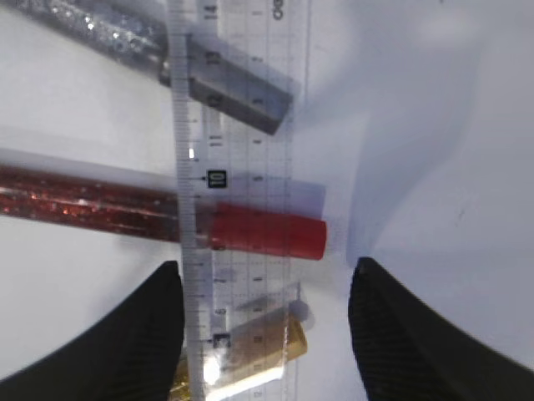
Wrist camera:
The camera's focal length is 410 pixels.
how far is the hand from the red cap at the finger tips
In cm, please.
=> About 1.2 cm.
